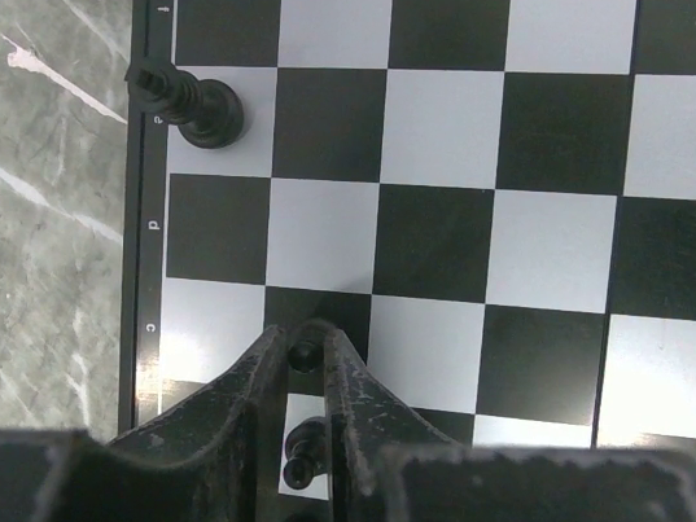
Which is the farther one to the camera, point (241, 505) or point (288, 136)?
point (288, 136)

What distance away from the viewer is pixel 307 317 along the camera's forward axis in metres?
0.164

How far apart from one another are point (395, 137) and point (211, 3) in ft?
0.221

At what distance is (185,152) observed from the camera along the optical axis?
0.546 ft

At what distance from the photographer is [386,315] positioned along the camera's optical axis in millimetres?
161

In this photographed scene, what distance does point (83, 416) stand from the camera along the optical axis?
194 millimetres

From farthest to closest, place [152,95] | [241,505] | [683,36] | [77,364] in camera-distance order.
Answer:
[77,364] → [683,36] → [152,95] → [241,505]

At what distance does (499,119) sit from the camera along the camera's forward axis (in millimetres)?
154

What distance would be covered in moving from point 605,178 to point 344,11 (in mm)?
85

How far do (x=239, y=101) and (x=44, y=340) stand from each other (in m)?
0.112

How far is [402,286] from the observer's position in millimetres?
160

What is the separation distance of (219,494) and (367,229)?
0.355ft

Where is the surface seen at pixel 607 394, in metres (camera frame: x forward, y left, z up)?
(0.154, -0.071, -0.036)

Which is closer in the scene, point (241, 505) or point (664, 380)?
point (241, 505)

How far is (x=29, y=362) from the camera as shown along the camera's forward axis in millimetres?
196

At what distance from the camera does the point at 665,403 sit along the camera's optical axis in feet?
0.498

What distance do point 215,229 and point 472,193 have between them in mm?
75

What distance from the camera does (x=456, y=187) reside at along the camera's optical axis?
0.513 feet

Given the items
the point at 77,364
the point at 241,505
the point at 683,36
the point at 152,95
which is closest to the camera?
the point at 241,505

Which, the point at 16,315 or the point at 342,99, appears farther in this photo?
the point at 16,315

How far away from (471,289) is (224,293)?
2.83 inches

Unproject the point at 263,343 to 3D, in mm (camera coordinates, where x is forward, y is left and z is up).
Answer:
(129, 20, -19)

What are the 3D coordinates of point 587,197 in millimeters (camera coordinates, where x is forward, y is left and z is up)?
(152, -64, 17)
